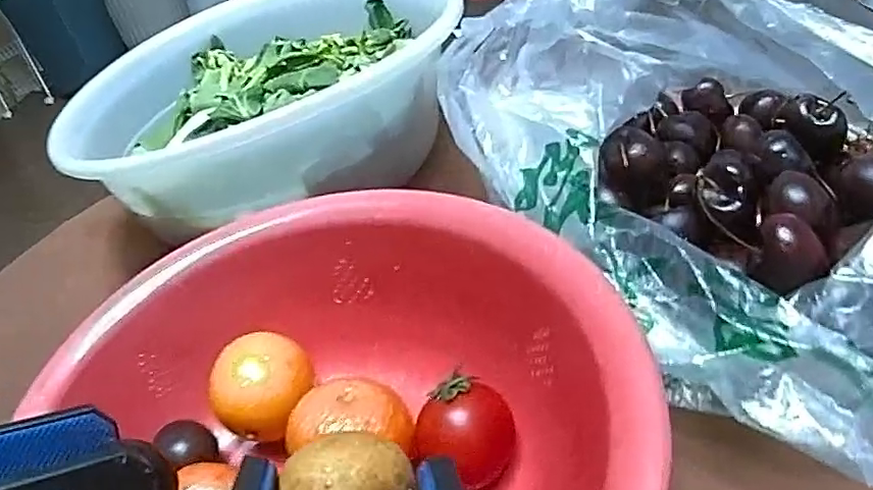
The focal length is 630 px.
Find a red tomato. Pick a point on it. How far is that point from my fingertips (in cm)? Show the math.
Where the fingertips would meet: at (350, 489), depth: about 12.9 cm
Red tomato: at (464, 421), depth: about 17.9 cm
Forward = object depth - fingertip depth = 17.9 - 12.9 = 5.0 cm
Right of the fingertips: about 3.4 cm
Down from the fingertips: about -0.6 cm
Distance = sqrt(forward^2 + right^2 + down^2) = sqrt(5.0^2 + 3.4^2 + (-0.6)^2) = 6.1 cm
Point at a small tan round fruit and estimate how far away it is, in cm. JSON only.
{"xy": [351, 485], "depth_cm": 11.2}
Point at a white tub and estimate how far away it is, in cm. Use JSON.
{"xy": [362, 131], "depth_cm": 26.2}
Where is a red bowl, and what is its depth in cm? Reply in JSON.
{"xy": [396, 287], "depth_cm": 22.3}
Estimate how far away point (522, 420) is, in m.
0.19
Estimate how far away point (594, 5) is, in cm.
20.7
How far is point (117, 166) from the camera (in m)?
0.24
